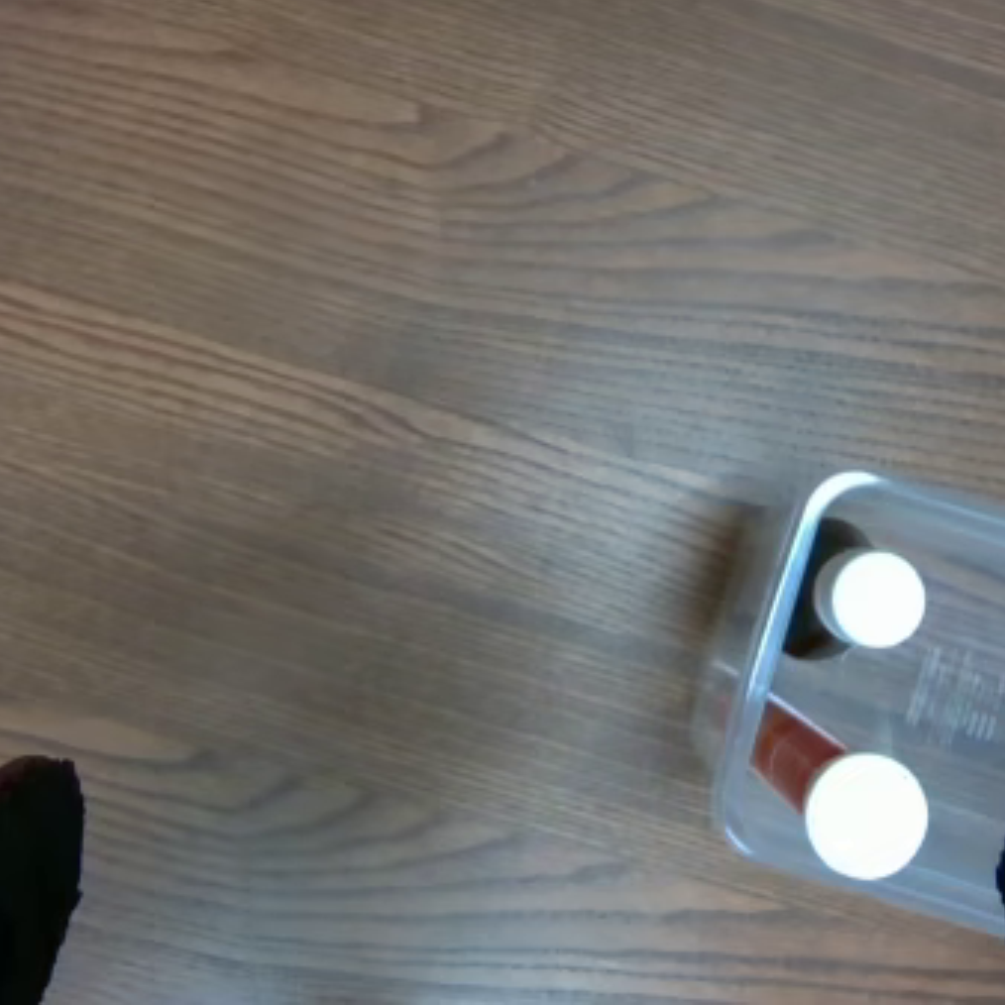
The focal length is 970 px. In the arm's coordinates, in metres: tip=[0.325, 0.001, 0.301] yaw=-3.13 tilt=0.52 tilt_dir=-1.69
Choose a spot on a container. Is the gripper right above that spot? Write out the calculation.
Container: pixel (1000, 703)
Spot straight below the gripper: (476, 598)
Gap right in the image ~ 0.226 m
Gap up in the image ~ -0.043 m
Image right, in the arm's axes = (cos(yaw), sin(yaw)) = (cos(-3.13), sin(-3.13)) = (-1.000, -0.012)
Image up, in the arm's axes = (-sin(yaw), cos(yaw)) = (0.012, -1.000)
Move = gap right * image right + gap up * image up = 0.226 * (-1.000, -0.012) + (-0.043) * (0.012, -1.000) = (-0.227, 0.040) m
Goal = tip + move = (0.325, 0.001) + (-0.227, 0.040) = (0.098, 0.041) m
Length of the move = sqrt((-0.227)**2 + 0.040**2) = 0.230 m
Lined up (within 0.02 m)? 0.230 >= 0.02, so no
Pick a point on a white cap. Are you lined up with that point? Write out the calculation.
White cap: pixel (869, 813)
Spot straight below the gripper: (476, 598)
Gap right in the image ~ 0.106 m
Gap up in the image ~ -0.048 m
Image right, in the arm's axes = (cos(yaw), sin(yaw)) = (cos(-3.13), sin(-3.13)) = (-1.000, -0.012)
Image up, in the arm's axes = (-sin(yaw), cos(yaw)) = (0.012, -1.000)
Move = gap right * image right + gap up * image up = 0.106 * (-1.000, -0.012) + (-0.048) * (0.012, -1.000) = (-0.107, 0.047) m
Goal = tip + move = (0.325, 0.001) + (-0.107, 0.047) = (0.218, 0.048) m
Length of the move = sqrt((-0.107)**2 + 0.047**2) = 0.117 m
Lined up (within 0.02 m)? 0.117 >= 0.02, so no
